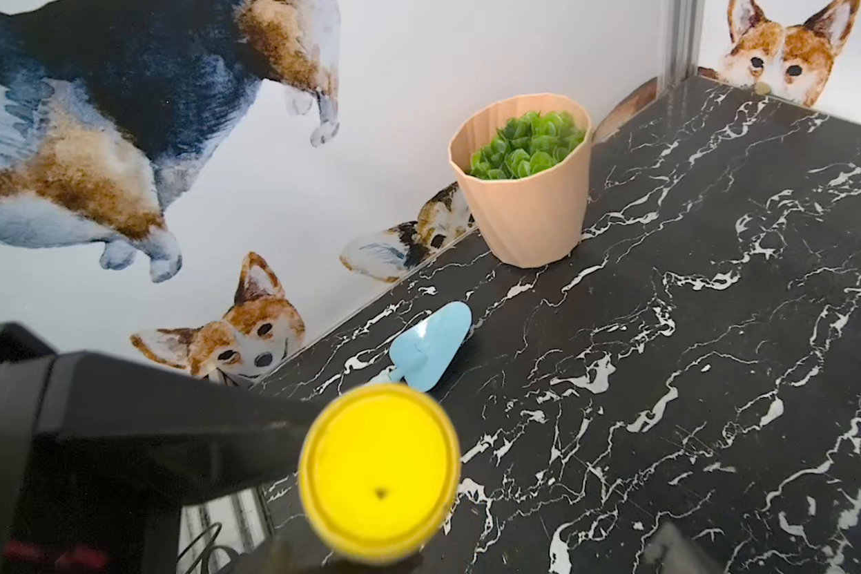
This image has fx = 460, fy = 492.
Which direction should the blue trowel be pushed, away from the camera or toward the camera, so it ends up the same distance from the lens as the lid?
=> Toward the camera
Using a camera frame where z increases straight out from the lens, is the z value of the blue trowel larger than that of the lid?
=> Yes
